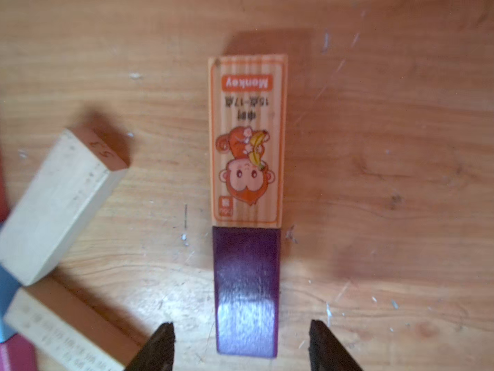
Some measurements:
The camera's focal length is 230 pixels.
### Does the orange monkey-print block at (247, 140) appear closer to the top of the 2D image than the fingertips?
Yes.

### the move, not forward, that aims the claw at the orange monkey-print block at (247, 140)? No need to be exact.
Move the gripper 0 inches to the right and 3 inches up.

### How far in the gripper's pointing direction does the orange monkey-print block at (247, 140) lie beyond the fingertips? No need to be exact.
1 inch.

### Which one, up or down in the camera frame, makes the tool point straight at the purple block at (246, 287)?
Up, toward the purple block at (246, 287).

